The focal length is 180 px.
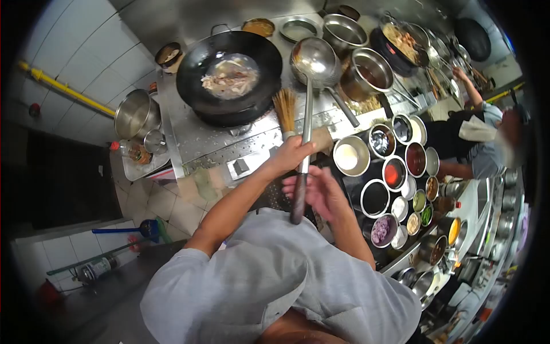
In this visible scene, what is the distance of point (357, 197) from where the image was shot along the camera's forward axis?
705 mm

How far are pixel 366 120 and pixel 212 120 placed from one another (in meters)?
0.751

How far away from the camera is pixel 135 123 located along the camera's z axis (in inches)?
31.68

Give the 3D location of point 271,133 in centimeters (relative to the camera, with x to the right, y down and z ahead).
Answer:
(1.6, -13.5, 79.9)

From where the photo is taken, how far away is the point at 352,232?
0.361 meters

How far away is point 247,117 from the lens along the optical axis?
754 millimetres

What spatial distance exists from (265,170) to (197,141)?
518 millimetres

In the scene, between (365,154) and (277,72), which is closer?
(277,72)

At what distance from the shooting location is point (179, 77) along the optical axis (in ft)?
1.945

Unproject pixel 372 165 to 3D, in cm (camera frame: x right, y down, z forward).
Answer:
(52.1, 1.1, 76.0)

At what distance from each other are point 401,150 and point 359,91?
0.339 meters

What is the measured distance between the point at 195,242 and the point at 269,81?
1.992 ft

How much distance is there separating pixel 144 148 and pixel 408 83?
1.589 metres

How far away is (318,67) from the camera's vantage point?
496 millimetres

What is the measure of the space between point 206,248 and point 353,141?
0.668 metres

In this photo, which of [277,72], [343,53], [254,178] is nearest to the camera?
[254,178]

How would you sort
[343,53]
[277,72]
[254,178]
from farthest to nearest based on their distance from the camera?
1. [343,53]
2. [277,72]
3. [254,178]

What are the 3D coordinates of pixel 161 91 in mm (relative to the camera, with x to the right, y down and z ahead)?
(-573, -390, 768)

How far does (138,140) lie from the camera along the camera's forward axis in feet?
2.199

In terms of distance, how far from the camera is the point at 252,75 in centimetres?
70.1

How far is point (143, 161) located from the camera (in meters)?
0.711

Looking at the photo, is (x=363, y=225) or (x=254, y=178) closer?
(x=254, y=178)
